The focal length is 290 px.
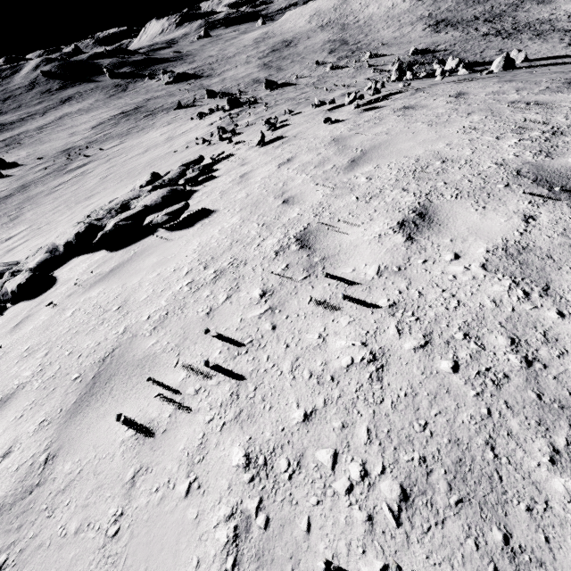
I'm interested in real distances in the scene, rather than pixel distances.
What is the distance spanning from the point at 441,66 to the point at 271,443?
42262 millimetres

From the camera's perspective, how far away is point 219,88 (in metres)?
51.0

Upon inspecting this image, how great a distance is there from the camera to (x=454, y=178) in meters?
2.98

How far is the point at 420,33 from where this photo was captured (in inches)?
2119

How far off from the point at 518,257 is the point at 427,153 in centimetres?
245

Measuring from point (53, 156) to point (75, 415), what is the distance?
4412cm

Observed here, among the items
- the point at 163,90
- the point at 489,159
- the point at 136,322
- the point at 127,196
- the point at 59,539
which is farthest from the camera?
the point at 163,90

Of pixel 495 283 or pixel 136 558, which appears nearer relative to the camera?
pixel 136 558

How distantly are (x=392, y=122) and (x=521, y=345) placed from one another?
18.7 feet

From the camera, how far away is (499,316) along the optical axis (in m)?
1.58

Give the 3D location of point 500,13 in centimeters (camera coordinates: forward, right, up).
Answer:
(5334, 4026, 5076)

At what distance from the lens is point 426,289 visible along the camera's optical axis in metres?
1.88

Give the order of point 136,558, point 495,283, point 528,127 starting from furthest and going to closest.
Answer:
1. point 528,127
2. point 495,283
3. point 136,558

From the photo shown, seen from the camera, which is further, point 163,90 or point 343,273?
point 163,90

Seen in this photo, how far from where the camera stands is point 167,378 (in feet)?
6.60

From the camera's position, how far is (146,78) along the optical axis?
78250 millimetres

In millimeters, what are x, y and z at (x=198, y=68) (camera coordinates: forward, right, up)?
(77625, -23651, 59068)

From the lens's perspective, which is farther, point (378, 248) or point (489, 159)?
point (489, 159)

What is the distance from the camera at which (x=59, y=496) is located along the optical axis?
1561mm

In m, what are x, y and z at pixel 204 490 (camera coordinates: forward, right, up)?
(1.32, -0.37, -0.94)

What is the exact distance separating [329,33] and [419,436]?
10101 cm

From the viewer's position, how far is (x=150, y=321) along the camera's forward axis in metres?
2.74

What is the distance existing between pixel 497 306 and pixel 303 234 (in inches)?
74.8
